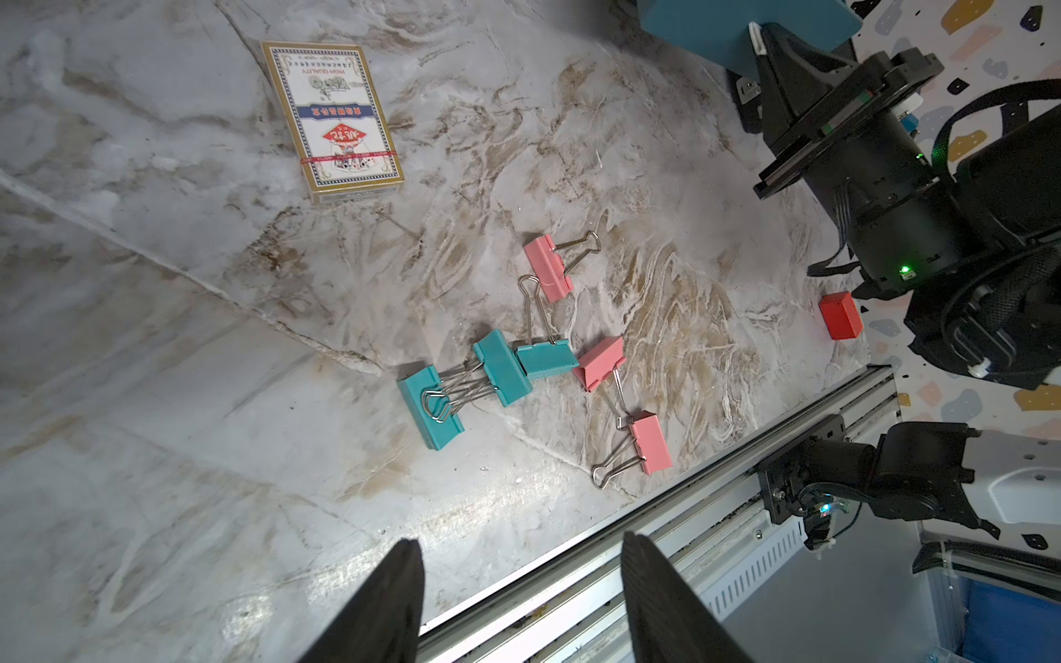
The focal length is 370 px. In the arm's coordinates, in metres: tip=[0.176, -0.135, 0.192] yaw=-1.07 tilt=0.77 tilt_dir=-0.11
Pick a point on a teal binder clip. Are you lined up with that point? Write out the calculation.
Teal binder clip: pixel (503, 369)
Spot straight below the gripper: (393, 460)
Error right in the image ~ 0.071 m
Error up in the image ~ 0.059 m
Image right, in the arm's axes = (cos(yaw), sin(yaw)) = (cos(-1.07), sin(-1.07)) = (0.480, -0.877)
Image up, in the arm's axes = (-sin(yaw), cos(yaw)) = (0.877, 0.480)
Move = error right * image right + error up * image up = 0.071 * (0.480, -0.877) + 0.059 * (0.877, 0.480) = (0.086, -0.034) m
Target = tip + move = (0.176, -0.135) + (0.086, -0.034) = (0.262, -0.169) m
Distance to move = sqrt(0.086**2 + (-0.034)**2) = 0.092 m
Lined up (within 0.02 m)? 0.092 >= 0.02, so no
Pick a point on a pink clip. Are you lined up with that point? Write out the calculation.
Pink clip: pixel (602, 360)
Spot straight below the gripper: (393, 460)
Error right in the image ~ 0.168 m
Error up in the image ~ 0.070 m
Image right, in the arm's axes = (cos(yaw), sin(yaw)) = (cos(-1.07), sin(-1.07)) = (0.480, -0.877)
Image up, in the arm's axes = (-sin(yaw), cos(yaw)) = (0.877, 0.480)
Move = error right * image right + error up * image up = 0.168 * (0.480, -0.877) + 0.070 * (0.877, 0.480) = (0.142, -0.114) m
Target = tip + move = (0.176, -0.135) + (0.142, -0.114) = (0.318, -0.249) m
Distance to move = sqrt(0.142**2 + (-0.114)**2) = 0.182 m
Lined up (within 0.02 m)? 0.182 >= 0.02, so no
